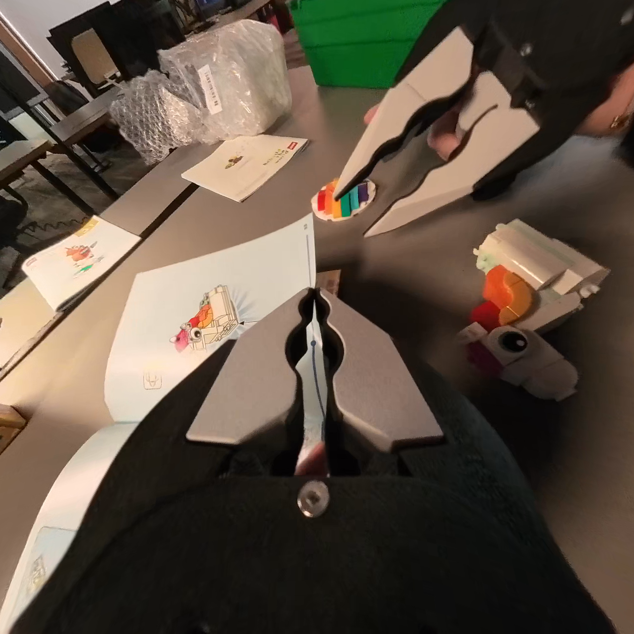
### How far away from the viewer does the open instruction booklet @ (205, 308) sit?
18.0 centimeters

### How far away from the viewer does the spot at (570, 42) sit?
13.0 centimeters

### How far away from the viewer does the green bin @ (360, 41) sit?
34.3 centimeters

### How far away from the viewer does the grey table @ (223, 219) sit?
31.4 centimeters

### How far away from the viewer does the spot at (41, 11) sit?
417.8 centimeters

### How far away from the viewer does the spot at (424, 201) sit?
15.8 centimeters

